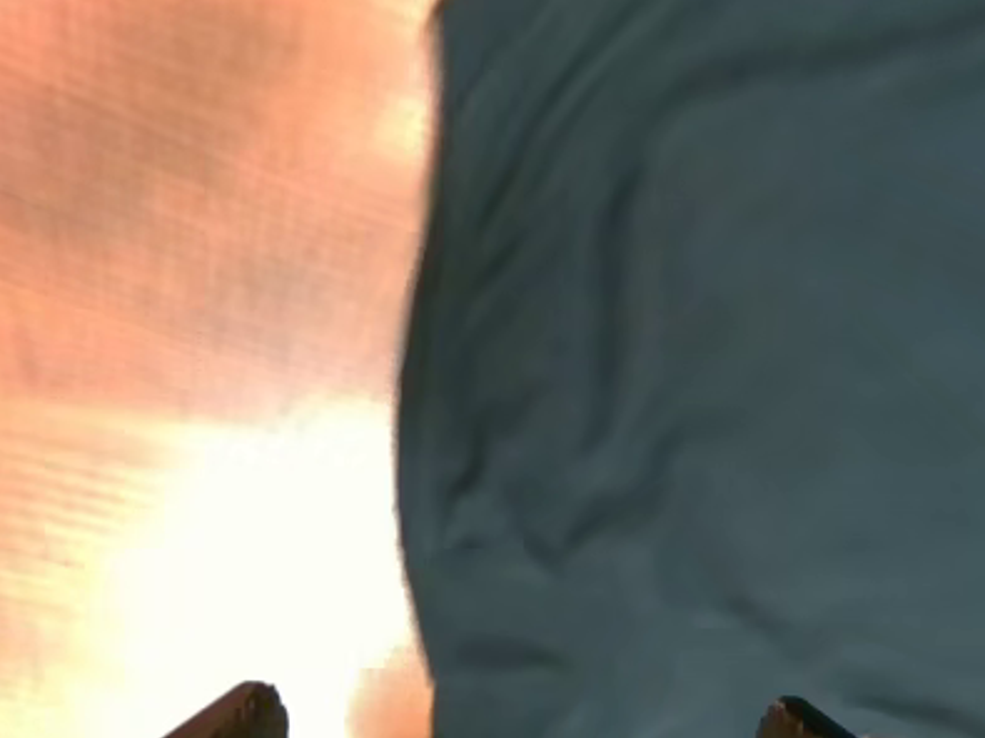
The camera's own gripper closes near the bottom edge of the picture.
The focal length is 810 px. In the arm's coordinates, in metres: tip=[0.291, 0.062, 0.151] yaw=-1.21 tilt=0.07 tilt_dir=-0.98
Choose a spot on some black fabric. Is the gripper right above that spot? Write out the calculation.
Black fabric: at (864, 362)
Going straight down, the gripper lands at: (486, 324)
Offset right in the picture ≈ 0.118 m
Offset up in the picture ≈ -0.015 m
Picture right, in the arm's axes = (cos(yaw), sin(yaw)) = (cos(-1.21), sin(-1.21)) = (0.353, -0.936)
Picture up, in the arm's axes = (-sin(yaw), cos(yaw)) = (0.936, 0.353)
Move = offset right · picture right + offset up · picture up = 0.118 · (0.353, -0.936) + (-0.015) · (0.936, 0.353) = (0.028, -0.116) m
Target = tip + move = (0.291, 0.062) + (0.028, -0.116) = (0.319, -0.054) m
Length of the move = √(0.028² + (-0.116)²) = 0.119 m
Lined up (within 0.02 m)? 0.119 ≥ 0.02, so no
